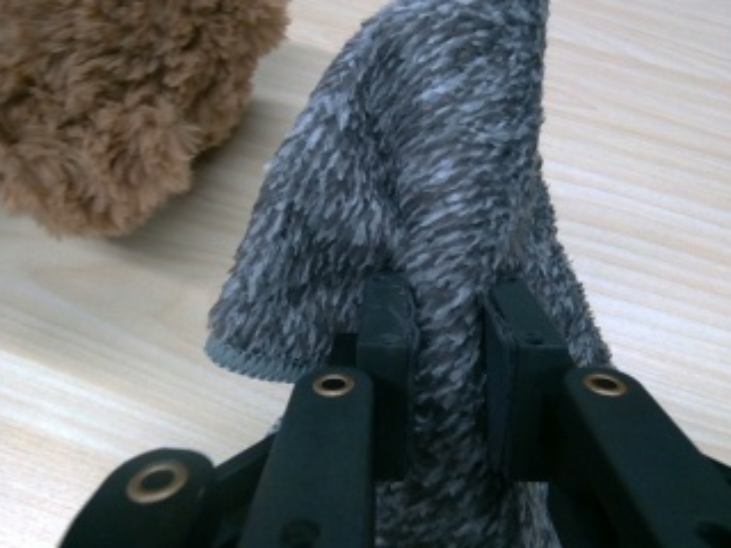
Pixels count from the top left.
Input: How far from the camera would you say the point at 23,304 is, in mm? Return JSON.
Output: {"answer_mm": 206}
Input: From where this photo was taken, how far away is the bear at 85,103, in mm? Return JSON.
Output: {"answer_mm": 155}
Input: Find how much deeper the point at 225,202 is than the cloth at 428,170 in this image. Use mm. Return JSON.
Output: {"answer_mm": 135}
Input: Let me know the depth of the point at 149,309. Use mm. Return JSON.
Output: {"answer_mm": 205}
